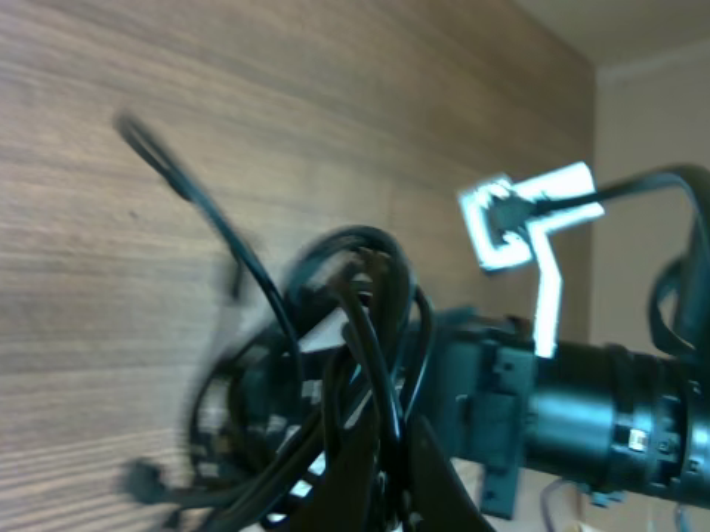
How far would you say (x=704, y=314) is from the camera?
0.532 feet

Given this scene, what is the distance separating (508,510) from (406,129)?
1.397 feet

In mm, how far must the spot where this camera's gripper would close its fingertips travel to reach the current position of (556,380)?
114

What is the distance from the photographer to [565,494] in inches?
29.38

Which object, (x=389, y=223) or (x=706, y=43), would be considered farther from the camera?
(x=706, y=43)

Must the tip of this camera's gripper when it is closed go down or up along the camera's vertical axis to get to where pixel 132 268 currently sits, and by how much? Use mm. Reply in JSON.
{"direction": "up", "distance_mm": 32}

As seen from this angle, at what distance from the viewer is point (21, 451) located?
0.316 metres

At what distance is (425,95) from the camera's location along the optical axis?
1.765 ft

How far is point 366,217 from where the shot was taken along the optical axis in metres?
0.486

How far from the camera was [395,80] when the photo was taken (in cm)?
50.9

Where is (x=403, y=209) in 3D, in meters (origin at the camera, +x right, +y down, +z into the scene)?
(0.053, -0.062, 0.518)

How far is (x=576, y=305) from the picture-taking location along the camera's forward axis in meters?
0.758

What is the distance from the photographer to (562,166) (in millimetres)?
730

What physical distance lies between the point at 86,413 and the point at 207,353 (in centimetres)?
8.8

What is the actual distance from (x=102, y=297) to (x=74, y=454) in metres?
0.105

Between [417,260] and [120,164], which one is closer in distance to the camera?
[120,164]

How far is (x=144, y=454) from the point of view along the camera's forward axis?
35.9cm

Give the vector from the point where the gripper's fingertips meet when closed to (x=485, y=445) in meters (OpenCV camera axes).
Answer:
(0.040, 0.031, 0.074)

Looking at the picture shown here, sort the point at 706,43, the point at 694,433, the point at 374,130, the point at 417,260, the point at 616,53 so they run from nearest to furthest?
the point at 694,433 < the point at 374,130 < the point at 417,260 < the point at 706,43 < the point at 616,53

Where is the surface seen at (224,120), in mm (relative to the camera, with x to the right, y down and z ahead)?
(-104, -117, 395)

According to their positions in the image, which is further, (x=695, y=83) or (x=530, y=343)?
(x=695, y=83)

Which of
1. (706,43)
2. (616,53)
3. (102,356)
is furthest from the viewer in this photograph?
(616,53)

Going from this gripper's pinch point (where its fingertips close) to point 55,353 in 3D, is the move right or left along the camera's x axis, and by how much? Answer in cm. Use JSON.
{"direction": "left", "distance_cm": 20.1}

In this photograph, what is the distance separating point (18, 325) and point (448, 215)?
16.40 inches

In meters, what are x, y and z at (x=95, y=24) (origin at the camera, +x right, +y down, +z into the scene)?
(-0.175, -0.164, 0.339)

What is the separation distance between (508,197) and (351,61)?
0.334m

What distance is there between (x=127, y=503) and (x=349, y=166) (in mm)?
332
